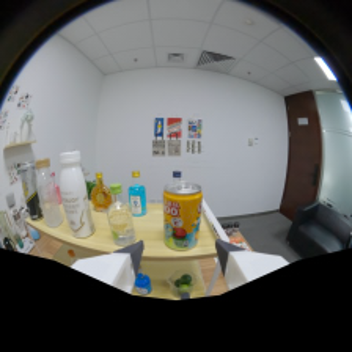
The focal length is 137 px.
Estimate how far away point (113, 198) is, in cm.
18.1
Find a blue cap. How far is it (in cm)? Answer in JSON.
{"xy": [142, 283], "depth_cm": 21.4}
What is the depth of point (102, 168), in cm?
192.9
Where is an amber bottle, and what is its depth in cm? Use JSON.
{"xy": [99, 194], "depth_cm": 28.5}
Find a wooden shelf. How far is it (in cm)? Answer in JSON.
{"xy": [153, 247], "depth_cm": 19.1}
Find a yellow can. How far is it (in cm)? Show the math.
Pixel: (183, 216)
Edge pixels: (164, 215), (200, 215)
Span in the image = 200 − 164 = 36 px
Real span ≈ 4.8 cm
Distance = focal length × real span / span in the image = 137 × 4.8 / 36 = 18.3 cm
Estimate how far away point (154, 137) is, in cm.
189.3
